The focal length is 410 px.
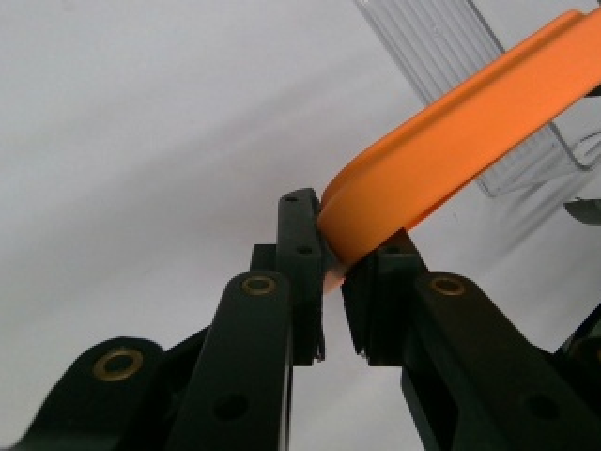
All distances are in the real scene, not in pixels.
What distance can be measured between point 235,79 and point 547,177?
0.207 m

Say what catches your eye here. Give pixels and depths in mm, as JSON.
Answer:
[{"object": "case", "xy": [477, 123], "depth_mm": 78}]

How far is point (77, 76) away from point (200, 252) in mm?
122

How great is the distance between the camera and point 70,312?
21.0 cm

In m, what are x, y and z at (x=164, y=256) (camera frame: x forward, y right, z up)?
(0.227, -0.076, -0.017)

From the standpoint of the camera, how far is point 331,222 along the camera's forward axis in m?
0.086

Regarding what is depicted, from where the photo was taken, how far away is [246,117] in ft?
0.834

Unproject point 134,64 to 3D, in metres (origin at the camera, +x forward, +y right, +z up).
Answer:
(0.241, -0.098, 0.095)

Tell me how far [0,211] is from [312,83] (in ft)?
0.637

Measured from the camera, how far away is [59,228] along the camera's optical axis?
0.707ft

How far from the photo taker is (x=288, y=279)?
0.249 ft

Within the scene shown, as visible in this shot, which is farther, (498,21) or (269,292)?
(498,21)

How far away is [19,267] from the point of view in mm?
207

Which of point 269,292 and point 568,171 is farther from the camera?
point 568,171

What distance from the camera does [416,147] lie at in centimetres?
7.9

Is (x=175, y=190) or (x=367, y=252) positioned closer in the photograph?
(x=367, y=252)

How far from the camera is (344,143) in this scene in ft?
0.885
